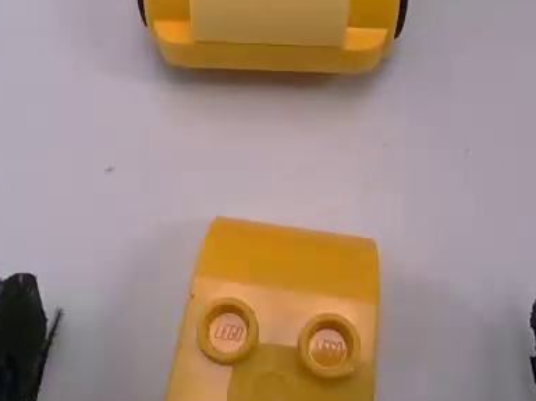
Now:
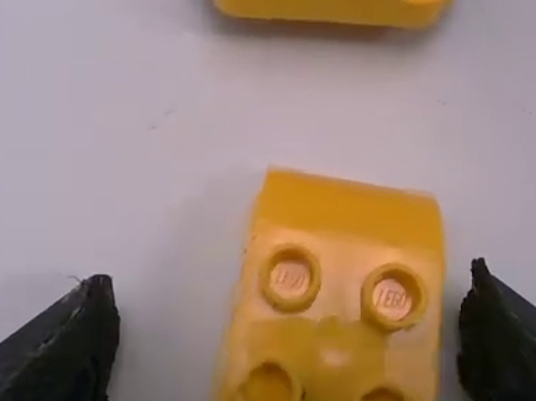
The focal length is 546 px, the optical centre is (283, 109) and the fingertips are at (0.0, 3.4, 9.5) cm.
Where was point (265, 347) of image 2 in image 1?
out of view
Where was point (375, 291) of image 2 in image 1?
[311, 341]
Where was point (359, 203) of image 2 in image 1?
[296, 255]
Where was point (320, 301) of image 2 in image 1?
[257, 354]
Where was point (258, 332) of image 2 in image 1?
[195, 387]
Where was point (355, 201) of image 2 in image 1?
[292, 252]
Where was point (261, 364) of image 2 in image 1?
out of view
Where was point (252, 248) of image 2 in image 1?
[192, 303]
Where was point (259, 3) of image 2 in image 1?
[204, 54]
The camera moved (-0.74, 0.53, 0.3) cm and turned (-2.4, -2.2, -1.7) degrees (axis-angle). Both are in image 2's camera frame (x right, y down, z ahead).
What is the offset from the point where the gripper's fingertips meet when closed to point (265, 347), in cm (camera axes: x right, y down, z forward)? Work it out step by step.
Match in image 1: out of view, so can't triangulate
Depth by eye ≈ 7.9 cm
Right of the camera = (x - centre x) · depth / focal length = (265 - 283) · 7.9 / 546 = -0.3 cm
Down from the camera = (y - centre y) · depth / focal length = (347 - 109) · 7.9 / 546 = 3.4 cm
From the fingertips = (right, down, depth) - fingertips = (-0.3, 3.4, 7.9) - (0.0, 3.4, 9.5) = (-0.3, 0.0, -1.6) cm
Is that point where the fingertips would close? yes
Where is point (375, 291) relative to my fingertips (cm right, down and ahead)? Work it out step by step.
Match in image 1: (311, 341)
Lens distortion: small
With the camera's turn undone = (311, 341) rotated by (2.4, 2.2, 1.7) degrees = (325, 316)
Disparity in x = 325 - 375 = -50 px
Pixels from centre = 325 - 283 = 42 px
Depth = (focal length · move right - pixels from centre · move ahead) / disparity = (546 · (-0.74) - 42 · 0.3) / (-50) = (-404.04 - 12.6) / (-50) = -416.64 / (-50) = 8.3 cm
Right of the camera = (x - centre x) · depth / focal length = (375 - 283) · 8.3 / 546 = 1.4 cm
Down from the camera = (y - centre y) · depth / focal length = (291 - 109) · 8.3 / 546 = 2.8 cm
From the fingertips = (right, down, depth) - fingertips = (1.4, 2.8, 8.3) - (0.0, 3.4, 9.5) = (1.4, -0.6, -1.2) cm
Is that point where the fingertips would close? maybe
